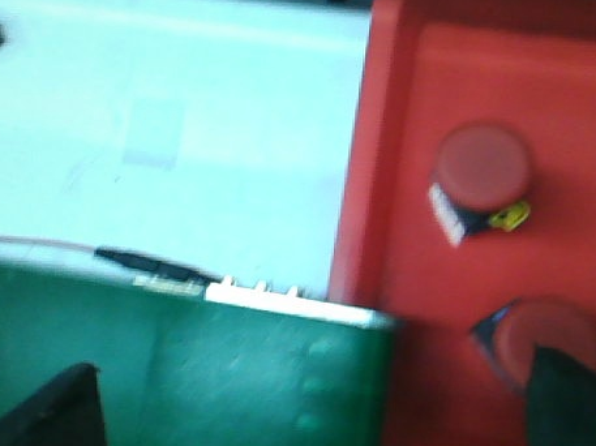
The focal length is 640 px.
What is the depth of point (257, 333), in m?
0.255
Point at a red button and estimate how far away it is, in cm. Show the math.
Position in the image: (485, 170)
Edge pixels: (436, 168), (531, 168)
Size in the image = 531 - 436 = 95 px
True size ≈ 3.5 cm
Distance = focal length * true size / size in the image = 640 * 3.5 / 95 = 23.6 cm
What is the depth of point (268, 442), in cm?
24.8
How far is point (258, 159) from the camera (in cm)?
33.9
